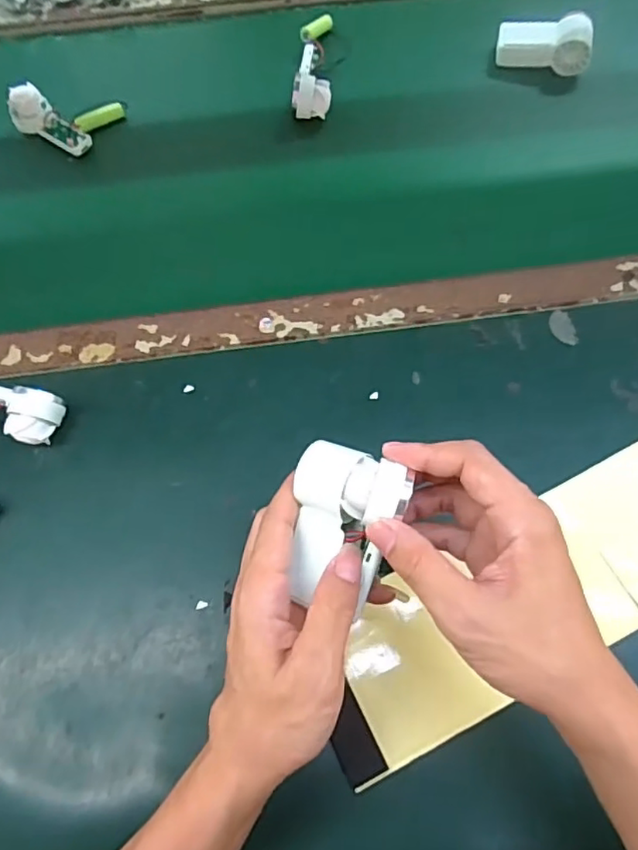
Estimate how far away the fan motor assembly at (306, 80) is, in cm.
60.5
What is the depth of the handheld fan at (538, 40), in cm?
61.6
